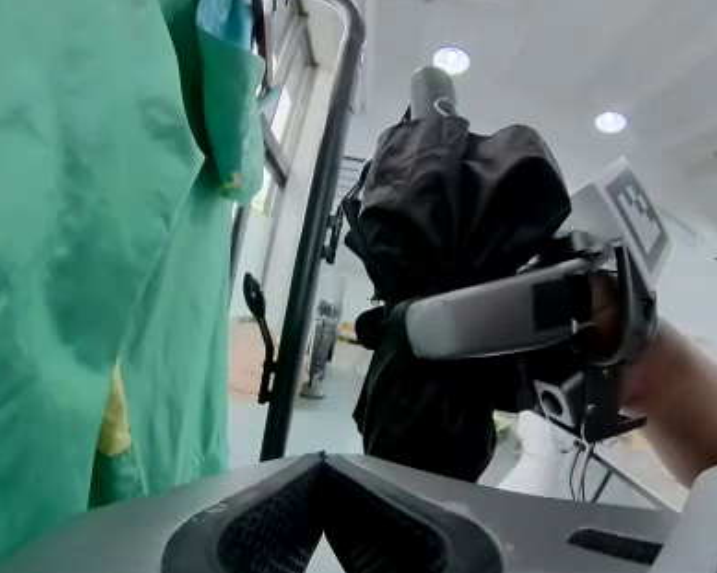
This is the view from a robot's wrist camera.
**camera to pixel <439, 301> distance pls**
~10.6 cm.

**What's the as-the-crow-flies distance from pixel <142, 161> to pixel <528, 308>?**
~16.2 cm.

**I'd like to know which is nearer the camera: pixel <317, 397> or pixel <190, 153>.**
Pixel <190, 153>.

**Tell me which of pixel <533, 242> and pixel <142, 161> sits nearer to the lens.**
Pixel <142, 161>.

